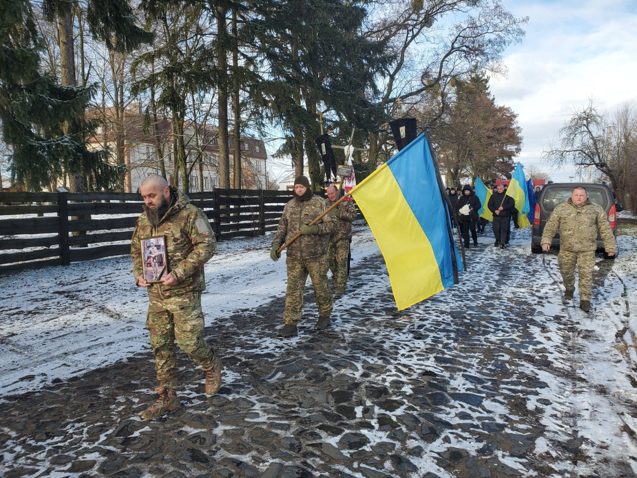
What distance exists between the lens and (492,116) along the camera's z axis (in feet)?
167

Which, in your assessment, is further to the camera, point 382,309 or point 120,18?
point 120,18

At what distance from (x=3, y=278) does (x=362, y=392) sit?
874 cm

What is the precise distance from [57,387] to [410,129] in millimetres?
15790

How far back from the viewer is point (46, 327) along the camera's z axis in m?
6.22

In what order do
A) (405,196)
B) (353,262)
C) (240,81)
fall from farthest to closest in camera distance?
(240,81)
(353,262)
(405,196)

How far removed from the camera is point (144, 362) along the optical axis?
4867 mm

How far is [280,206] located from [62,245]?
35.2ft

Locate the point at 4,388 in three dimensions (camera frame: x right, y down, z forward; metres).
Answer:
(-2.99, 1.42, 4.23)

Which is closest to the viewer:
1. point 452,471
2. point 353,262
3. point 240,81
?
point 452,471

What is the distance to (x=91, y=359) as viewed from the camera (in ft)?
16.3

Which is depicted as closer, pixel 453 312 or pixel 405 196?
pixel 405 196

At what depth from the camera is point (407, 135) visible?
17453 mm

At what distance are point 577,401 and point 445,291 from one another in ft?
14.1

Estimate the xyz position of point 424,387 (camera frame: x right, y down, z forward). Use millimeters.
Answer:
(978, 1365, 4094)

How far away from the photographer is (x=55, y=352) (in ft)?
17.2

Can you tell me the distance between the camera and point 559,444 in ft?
10.4

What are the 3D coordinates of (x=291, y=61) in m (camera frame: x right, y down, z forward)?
(-1.09, -7.20, 18.03)

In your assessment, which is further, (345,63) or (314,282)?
(345,63)

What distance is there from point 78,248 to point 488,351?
10.2 m

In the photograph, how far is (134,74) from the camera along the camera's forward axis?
56.8 ft

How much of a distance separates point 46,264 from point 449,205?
31.1 feet

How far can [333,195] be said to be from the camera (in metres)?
8.48
